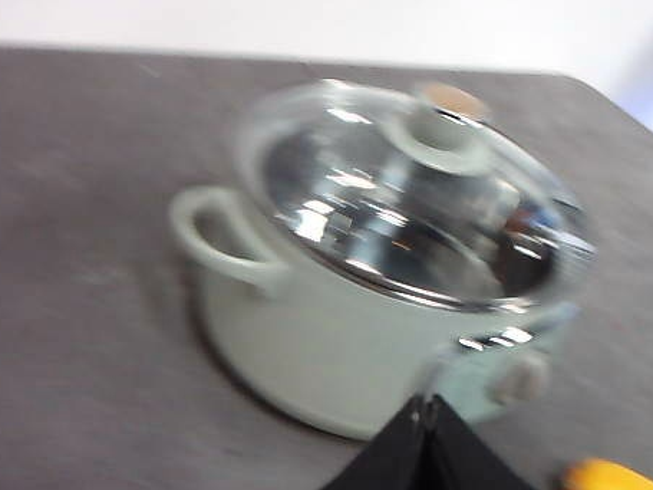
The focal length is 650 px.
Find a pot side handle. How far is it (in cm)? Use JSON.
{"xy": [263, 269], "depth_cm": 32.9}
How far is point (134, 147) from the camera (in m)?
0.57
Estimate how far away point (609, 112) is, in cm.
105.1
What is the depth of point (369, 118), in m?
0.48
